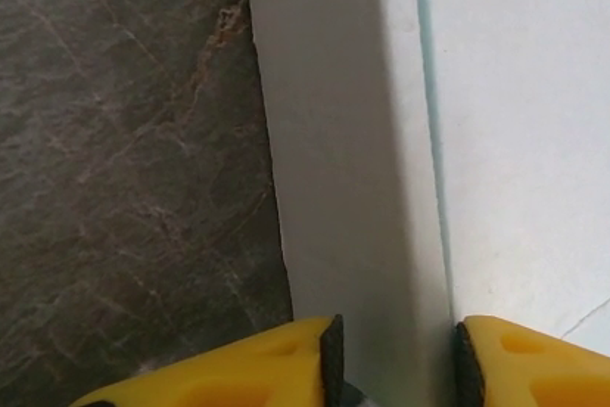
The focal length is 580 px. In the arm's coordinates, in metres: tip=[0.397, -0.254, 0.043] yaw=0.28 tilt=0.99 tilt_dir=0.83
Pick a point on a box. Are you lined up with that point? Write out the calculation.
Box: pixel (573, 39)
Spot straight below the gripper: (396, 342)
Error right in the picture ≈ 0.039 m
Error up in the picture ≈ 0.052 m
Picture right, in the arm's axes = (cos(yaw), sin(yaw)) = (cos(0.28), sin(0.28)) = (0.961, 0.276)
Picture up, in the arm's axes = (-sin(yaw), cos(yaw)) = (-0.276, 0.961)
Move = error right × picture right + error up × picture up = 0.039 × (0.961, 0.276) + 0.052 × (-0.276, 0.961) = (0.023, 0.061) m
New position = tip + move = (0.397, -0.254) + (0.023, 0.061) = (0.420, -0.193) m
Distance to move = √(0.023² + 0.061²) = 0.065 m
Lined up (within 0.02 m)? 0.065 ≥ 0.02, so no
